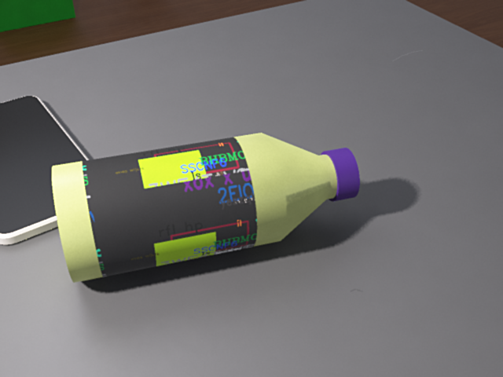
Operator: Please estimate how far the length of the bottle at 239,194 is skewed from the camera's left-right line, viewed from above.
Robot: approx. 16°
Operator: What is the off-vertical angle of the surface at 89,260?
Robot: approx. 0°
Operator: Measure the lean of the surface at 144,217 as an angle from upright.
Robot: approx. 34°
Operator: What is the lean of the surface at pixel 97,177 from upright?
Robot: approx. 79°
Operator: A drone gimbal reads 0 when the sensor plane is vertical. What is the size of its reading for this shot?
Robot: approx. 38°
